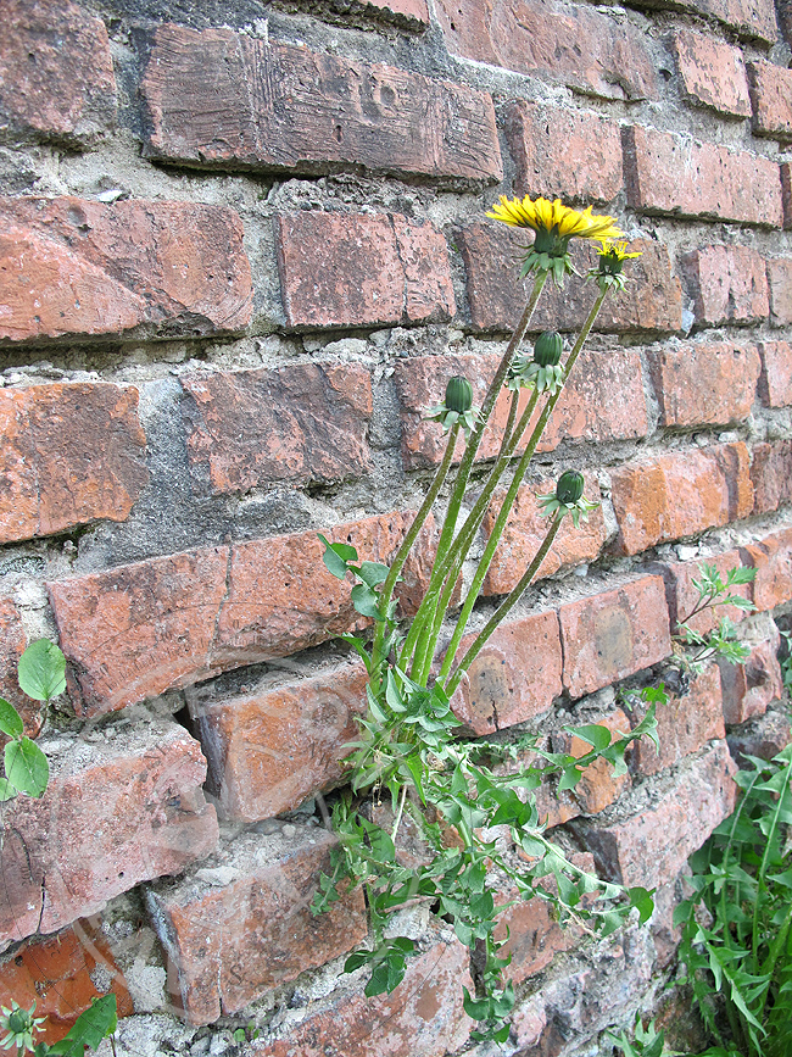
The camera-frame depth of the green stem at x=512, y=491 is 499 mm.
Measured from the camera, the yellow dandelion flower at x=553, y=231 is 434 mm away.
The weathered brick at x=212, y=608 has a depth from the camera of 489 mm.
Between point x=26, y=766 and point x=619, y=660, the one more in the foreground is point x=26, y=766.
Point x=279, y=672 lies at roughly 524 mm from the camera.
